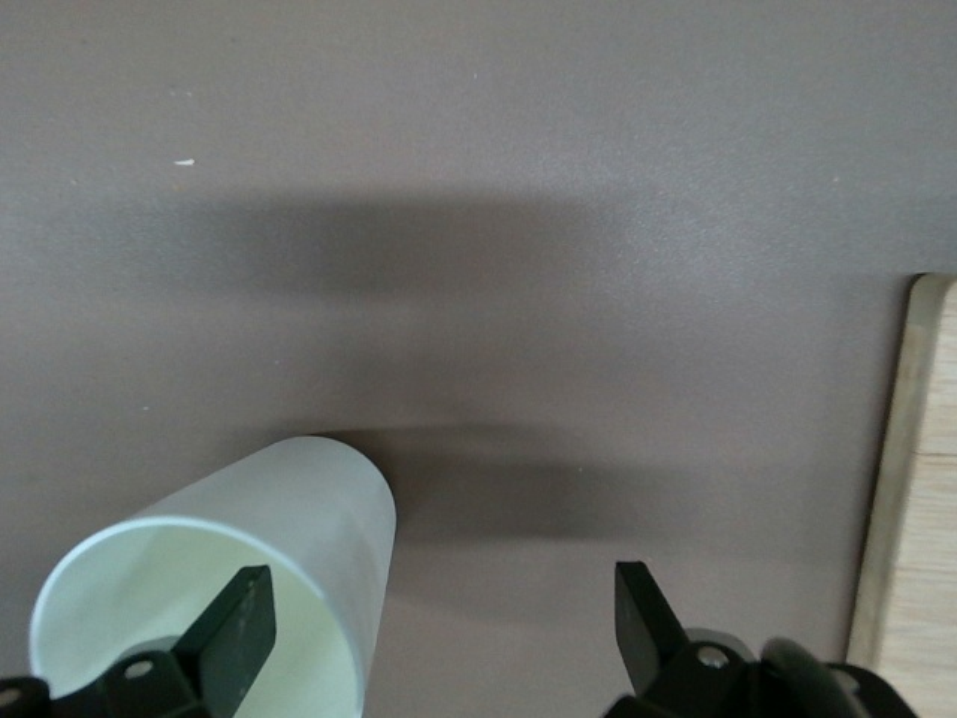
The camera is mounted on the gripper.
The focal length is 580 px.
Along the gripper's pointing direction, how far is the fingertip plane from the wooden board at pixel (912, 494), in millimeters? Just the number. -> 10
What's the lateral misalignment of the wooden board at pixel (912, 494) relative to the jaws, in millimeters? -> 141 to the right
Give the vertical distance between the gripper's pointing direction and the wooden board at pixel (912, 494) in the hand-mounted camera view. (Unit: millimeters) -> 19 up
